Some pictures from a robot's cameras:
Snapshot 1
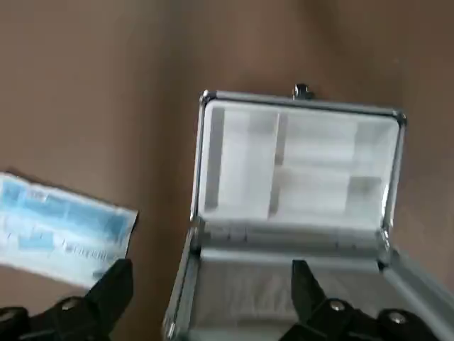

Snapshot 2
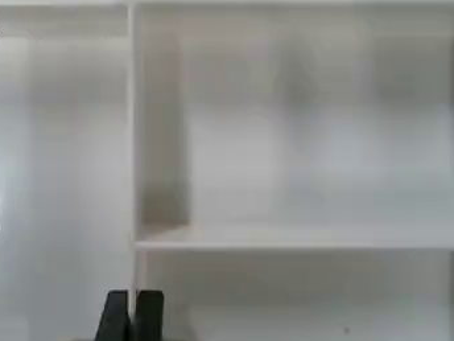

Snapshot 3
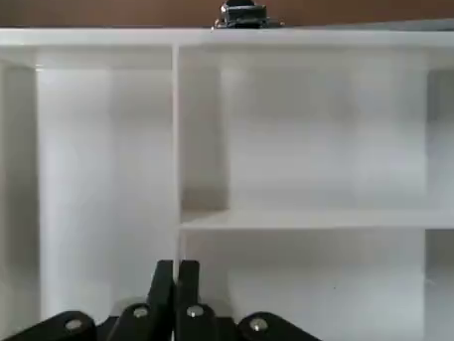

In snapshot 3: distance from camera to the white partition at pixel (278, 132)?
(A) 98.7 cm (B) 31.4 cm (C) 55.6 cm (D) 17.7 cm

(D) 17.7 cm

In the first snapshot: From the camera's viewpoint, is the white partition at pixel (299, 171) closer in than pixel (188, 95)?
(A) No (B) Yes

(B) Yes

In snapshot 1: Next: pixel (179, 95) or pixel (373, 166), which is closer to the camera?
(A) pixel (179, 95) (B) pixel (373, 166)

(B) pixel (373, 166)

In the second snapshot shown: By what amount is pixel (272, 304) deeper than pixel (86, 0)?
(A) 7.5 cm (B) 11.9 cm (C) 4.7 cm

(C) 4.7 cm

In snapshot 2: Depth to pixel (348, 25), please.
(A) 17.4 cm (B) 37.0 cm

(A) 17.4 cm

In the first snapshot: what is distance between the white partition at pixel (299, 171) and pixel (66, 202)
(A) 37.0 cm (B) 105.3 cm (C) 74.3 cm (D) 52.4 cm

(A) 37.0 cm

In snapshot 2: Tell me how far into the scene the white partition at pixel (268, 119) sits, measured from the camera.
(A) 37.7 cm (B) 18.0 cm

(B) 18.0 cm

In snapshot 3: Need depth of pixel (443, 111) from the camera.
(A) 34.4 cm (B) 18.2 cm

(B) 18.2 cm

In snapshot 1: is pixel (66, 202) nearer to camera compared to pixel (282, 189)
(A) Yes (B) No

(B) No

